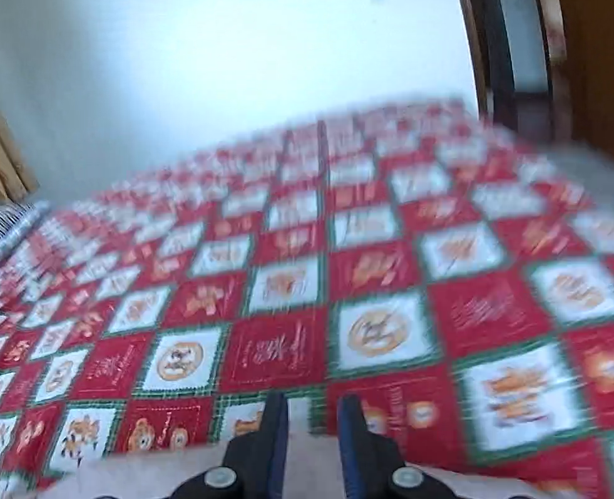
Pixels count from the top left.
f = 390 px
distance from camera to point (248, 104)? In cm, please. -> 169.4 cm
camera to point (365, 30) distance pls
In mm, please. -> 1555 mm
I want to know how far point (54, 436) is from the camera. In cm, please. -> 30.5 cm
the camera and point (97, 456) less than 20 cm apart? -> No
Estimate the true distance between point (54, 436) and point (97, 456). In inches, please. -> 3.2 in
